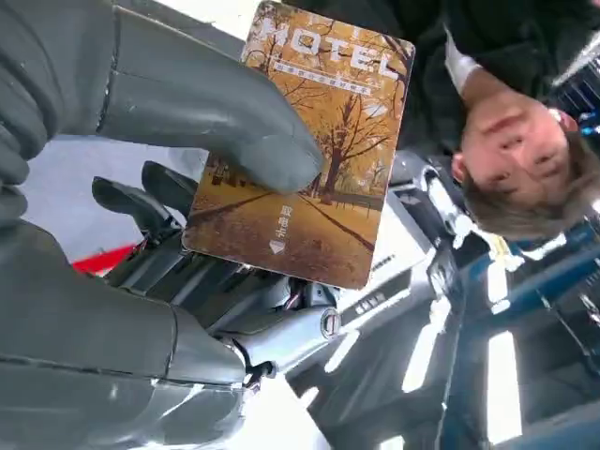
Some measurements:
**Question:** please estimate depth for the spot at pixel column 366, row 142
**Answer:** 12.2 cm

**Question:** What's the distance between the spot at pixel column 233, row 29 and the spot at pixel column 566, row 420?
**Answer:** 229.3 cm

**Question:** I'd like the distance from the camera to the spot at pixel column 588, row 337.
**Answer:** 180.8 cm

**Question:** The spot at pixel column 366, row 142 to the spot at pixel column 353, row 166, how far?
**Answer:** 0.8 cm

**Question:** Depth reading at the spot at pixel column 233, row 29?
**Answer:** 60.9 cm

